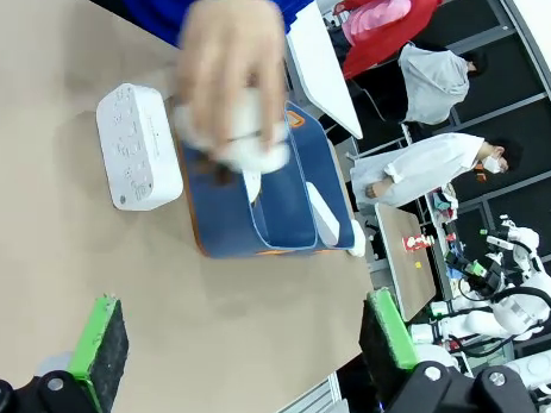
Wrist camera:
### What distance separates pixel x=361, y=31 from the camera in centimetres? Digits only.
241

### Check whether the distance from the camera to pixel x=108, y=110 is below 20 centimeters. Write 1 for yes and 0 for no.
0

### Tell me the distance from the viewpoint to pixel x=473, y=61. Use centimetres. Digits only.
297

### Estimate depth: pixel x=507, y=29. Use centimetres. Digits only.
397

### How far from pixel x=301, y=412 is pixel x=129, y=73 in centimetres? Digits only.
82

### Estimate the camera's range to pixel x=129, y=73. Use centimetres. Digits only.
54

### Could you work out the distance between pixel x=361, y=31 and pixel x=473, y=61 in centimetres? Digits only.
116

